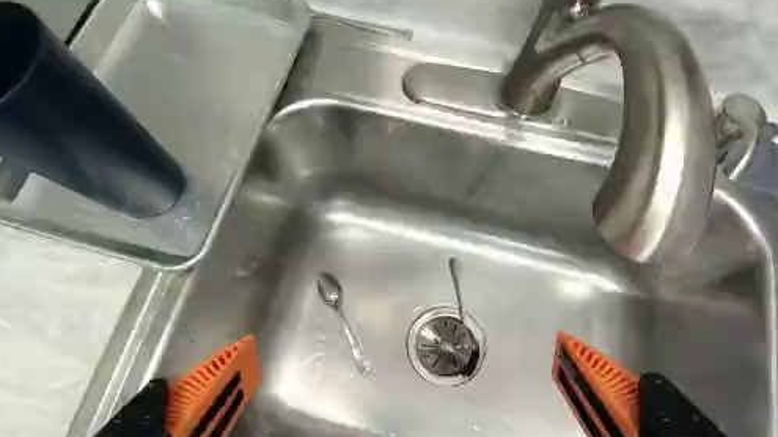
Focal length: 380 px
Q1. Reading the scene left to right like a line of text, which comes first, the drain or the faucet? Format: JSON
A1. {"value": "the drain"}

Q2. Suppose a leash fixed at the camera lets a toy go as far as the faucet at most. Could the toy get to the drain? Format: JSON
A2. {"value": "no"}

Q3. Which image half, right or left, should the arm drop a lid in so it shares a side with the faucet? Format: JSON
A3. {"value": "right"}

